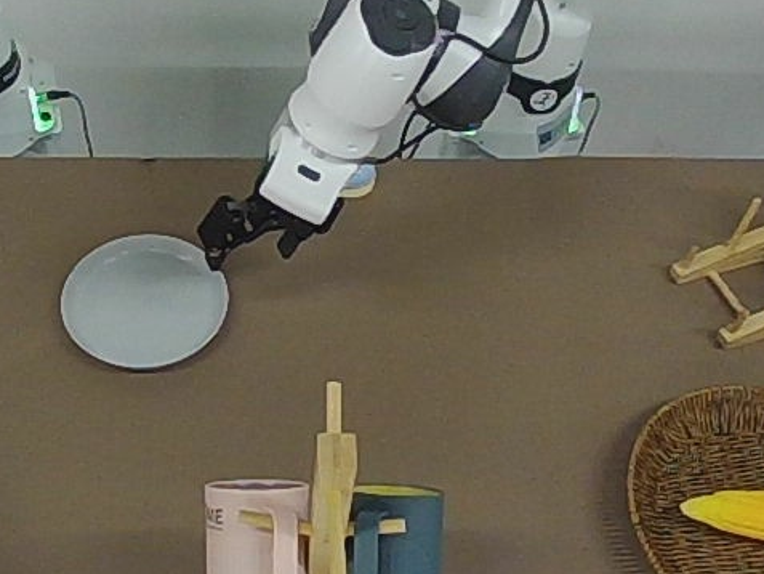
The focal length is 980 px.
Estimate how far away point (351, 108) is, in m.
0.82
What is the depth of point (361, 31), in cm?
78.4
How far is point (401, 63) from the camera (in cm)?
78.7
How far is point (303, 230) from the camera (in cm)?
101.7
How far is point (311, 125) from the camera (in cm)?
85.7
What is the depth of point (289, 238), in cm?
106.4
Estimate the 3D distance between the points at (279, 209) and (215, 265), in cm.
11.5
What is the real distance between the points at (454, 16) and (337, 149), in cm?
16.0
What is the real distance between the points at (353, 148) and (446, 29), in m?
0.13
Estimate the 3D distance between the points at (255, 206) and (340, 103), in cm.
16.8
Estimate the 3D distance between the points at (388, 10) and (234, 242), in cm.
29.4
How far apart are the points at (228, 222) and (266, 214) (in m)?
0.04
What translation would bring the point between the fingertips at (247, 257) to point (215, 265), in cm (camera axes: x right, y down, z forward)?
-3.3, 1.1, -3.6
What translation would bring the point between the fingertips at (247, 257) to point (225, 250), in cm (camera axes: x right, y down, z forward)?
-2.1, -0.1, -6.5
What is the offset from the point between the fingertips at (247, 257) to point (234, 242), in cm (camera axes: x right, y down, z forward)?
-1.1, -0.9, -7.0
